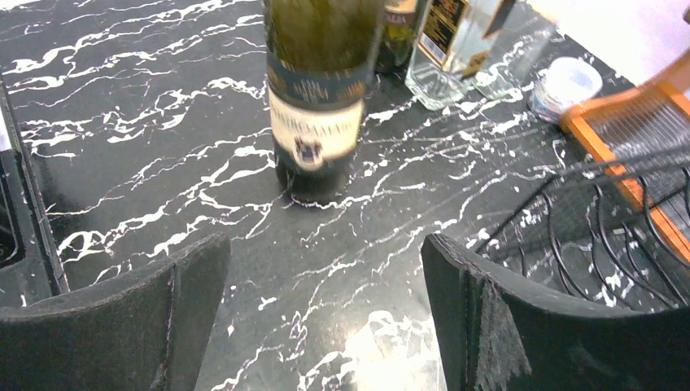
Q: what is distance of pixel (71,136) to the camera
A: 14.2 in
Q: How far away from the viewer does pixel (6,184) sit?
A: 12.9 in
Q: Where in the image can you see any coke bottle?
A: not found
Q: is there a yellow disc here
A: no
